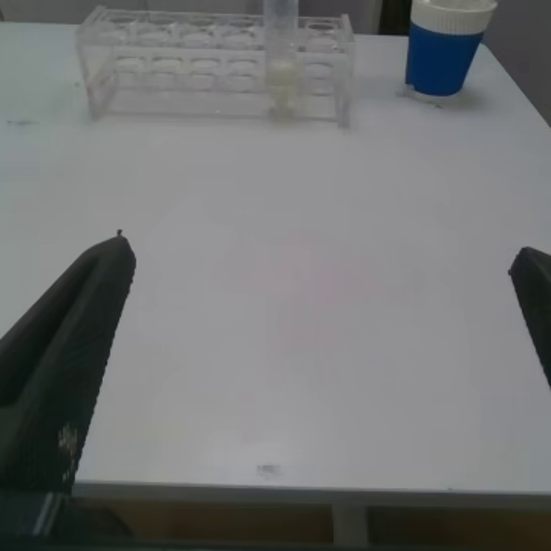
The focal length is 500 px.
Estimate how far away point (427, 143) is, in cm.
44.5
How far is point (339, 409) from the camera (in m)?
0.25
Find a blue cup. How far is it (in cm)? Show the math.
Position in the image: (449, 22)
Opposite edges: (408, 44), (475, 51)
Apparent size = √((475 - 408)² + (51 - 44)²) = 67 px
Real size ≈ 6.3 cm
Depth = focal length · real size / apparent size = 500 · 6.3 / 67 = 47.0 cm
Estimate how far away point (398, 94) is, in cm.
51.5
